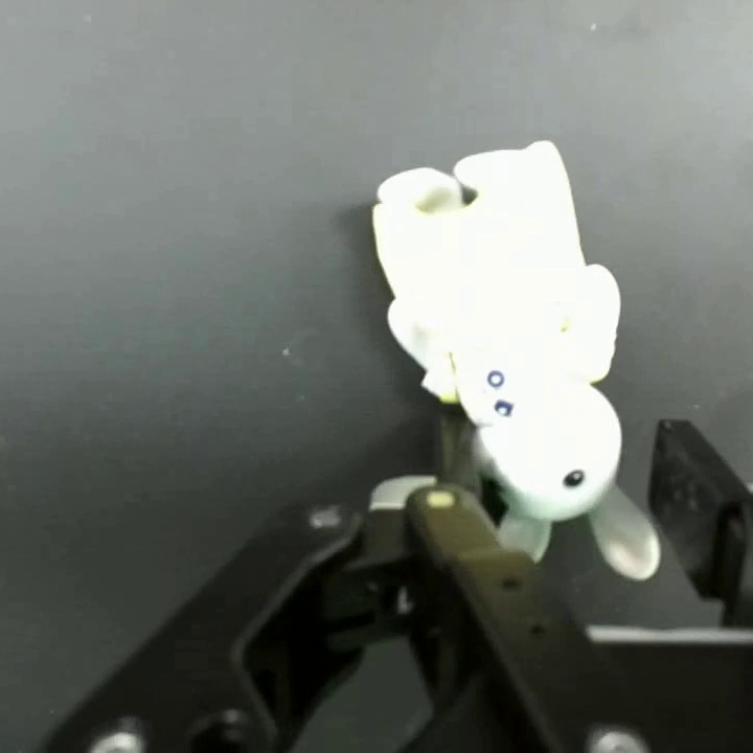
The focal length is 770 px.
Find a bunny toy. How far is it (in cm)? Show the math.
Position in the image: (506, 306)
Opposite edges: (479, 153), (542, 555)
Size in pixels = √((542 − 479)² + (555 − 153)²) = 407 px
Physical size ≈ 8.7 cm
Distance = focal length × physical size / size in pixels = 770 × 8.7 / 407 = 16.5 cm
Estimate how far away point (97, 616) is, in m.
0.174
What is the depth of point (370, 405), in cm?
17.7
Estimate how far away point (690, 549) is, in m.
0.146
